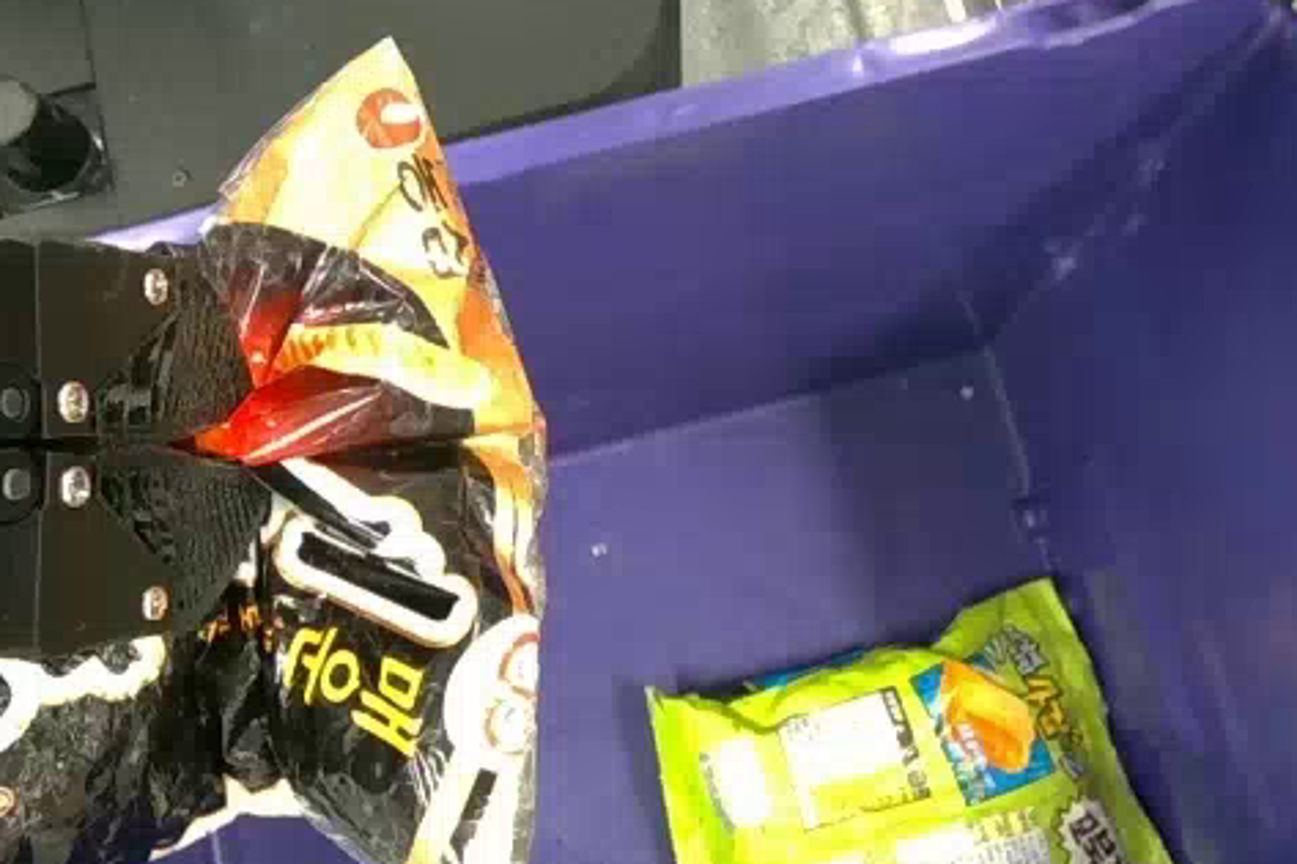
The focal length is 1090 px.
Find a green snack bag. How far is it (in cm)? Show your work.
Pixel: (914, 805)
Edges: (672, 843), (1110, 742)
Apparent span = √((1110 - 672)² + (843 - 742)²) = 449 px
Actual span ≈ 14.7 cm
Depth = focal length × actual span / apparent span = 1090 × 14.7 / 449 = 35.7 cm
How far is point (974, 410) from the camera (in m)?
0.395
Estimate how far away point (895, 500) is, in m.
0.389
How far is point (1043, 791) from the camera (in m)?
0.343
